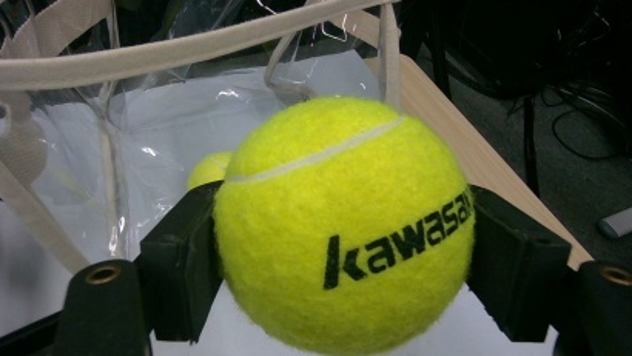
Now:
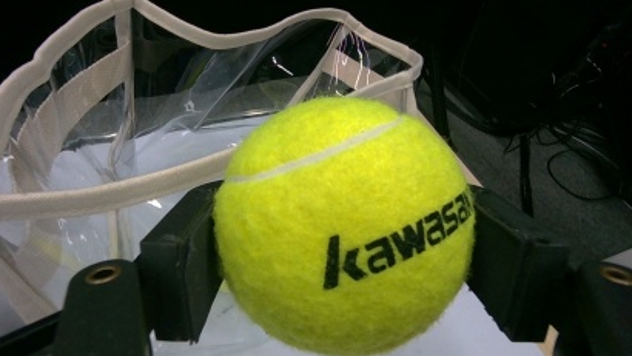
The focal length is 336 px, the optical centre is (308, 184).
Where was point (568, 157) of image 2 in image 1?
[573, 118]
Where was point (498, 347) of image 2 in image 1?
hidden
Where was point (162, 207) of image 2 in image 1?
[156, 155]
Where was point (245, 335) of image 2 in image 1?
hidden
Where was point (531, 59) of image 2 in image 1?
[535, 15]
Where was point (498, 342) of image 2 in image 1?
hidden
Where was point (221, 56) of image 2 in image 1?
out of view
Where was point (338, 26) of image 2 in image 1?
out of view
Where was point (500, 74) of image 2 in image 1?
[503, 34]
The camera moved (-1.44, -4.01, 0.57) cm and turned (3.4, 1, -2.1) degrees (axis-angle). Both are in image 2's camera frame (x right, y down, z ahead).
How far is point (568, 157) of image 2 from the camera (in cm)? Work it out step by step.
Match in image 1: (573, 118)
Lens distortion: small
Corrected for the turn = (573, 118) rotated by (-3.4, -1, 2.1) degrees = (563, 149)
Disparity in y = 149 - 157 = -8 px, too small to triangulate
Estimated depth ≈ 147.0 cm
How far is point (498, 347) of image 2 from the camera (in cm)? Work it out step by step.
Match in image 1: hidden, so can't triangulate
Estimated depth ≈ 30.1 cm
